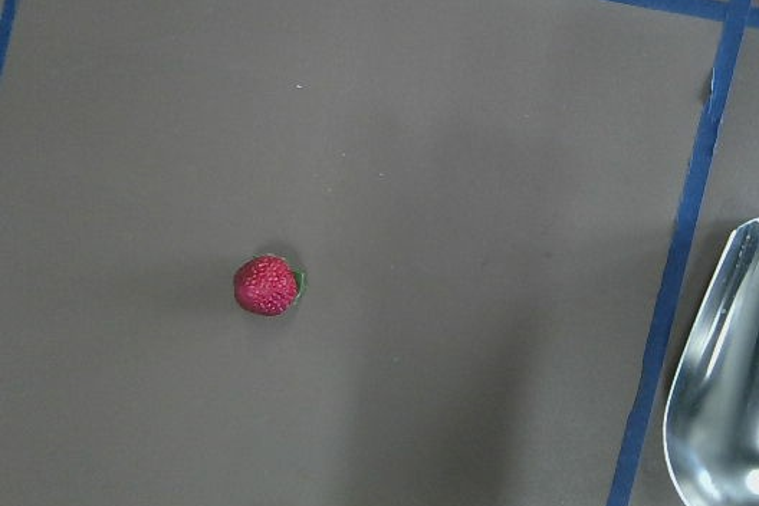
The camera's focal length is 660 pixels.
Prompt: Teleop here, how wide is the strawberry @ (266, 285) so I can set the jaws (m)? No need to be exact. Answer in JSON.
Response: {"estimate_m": 0.03}

